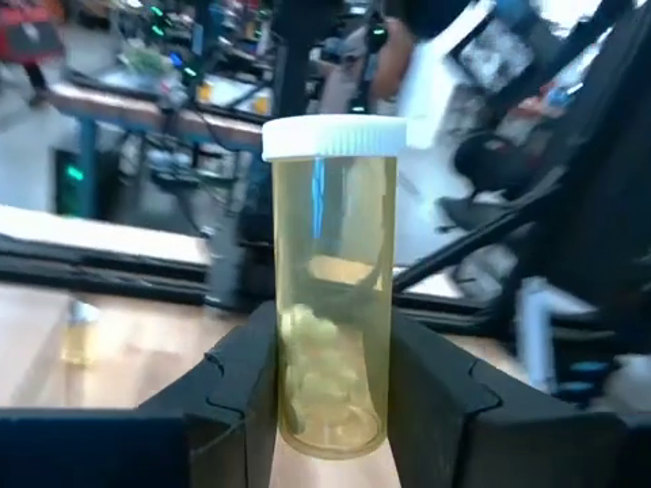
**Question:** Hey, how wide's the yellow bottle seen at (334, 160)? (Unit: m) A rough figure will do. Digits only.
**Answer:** 0.02

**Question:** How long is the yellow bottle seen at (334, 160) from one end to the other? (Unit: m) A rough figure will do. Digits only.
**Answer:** 0.07

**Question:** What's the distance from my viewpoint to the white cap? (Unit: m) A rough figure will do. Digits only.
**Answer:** 0.08

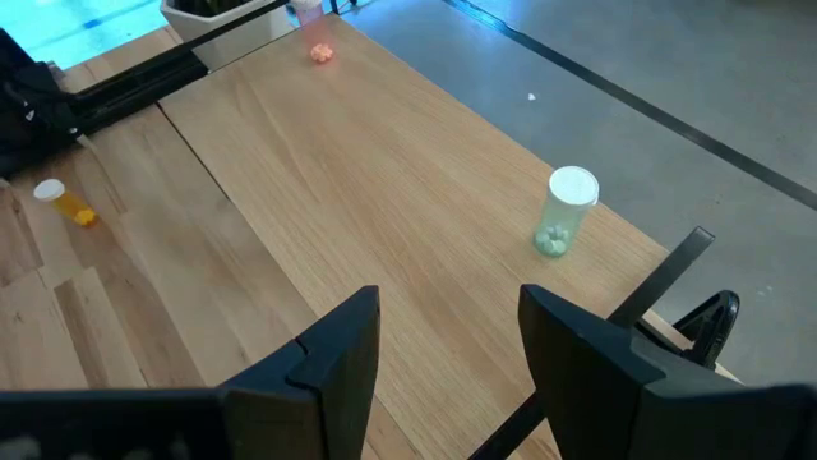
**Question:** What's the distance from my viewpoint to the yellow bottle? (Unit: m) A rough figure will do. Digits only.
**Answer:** 0.44

